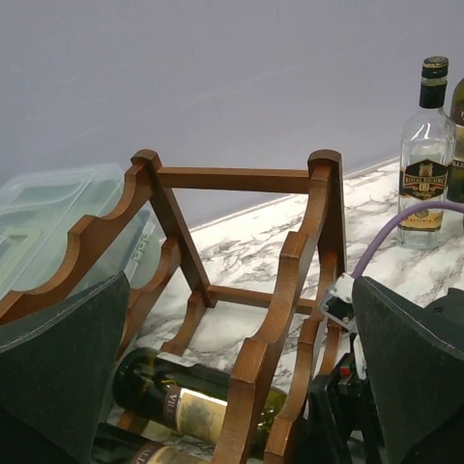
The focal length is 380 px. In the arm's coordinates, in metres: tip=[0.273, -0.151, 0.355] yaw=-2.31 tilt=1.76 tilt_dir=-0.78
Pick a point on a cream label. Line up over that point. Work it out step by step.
Cream label: pixel (188, 396)
Where the gripper would land: (283, 428)
Offset right in the image ≈ -0.112 m
Offset up in the image ≈ 0.099 m
Image right, in the arm's axes = (cos(yaw), sin(yaw)) = (cos(-2.31), sin(-2.31)) = (-0.674, -0.739)
Image up, in the arm's axes = (-sin(yaw), cos(yaw)) = (0.739, -0.674)
Move = offset right · image right + offset up · image up = -0.112 · (-0.674, -0.739) + 0.099 · (0.739, -0.674) = (0.149, 0.016) m
New position = tip + move = (0.273, -0.151) + (0.149, 0.016) = (0.422, -0.135) m
Distance to move = √(0.149² + 0.016²) = 0.150 m
Lined up before the move (within 0.02 m)? 0.150 ≥ 0.02, so no
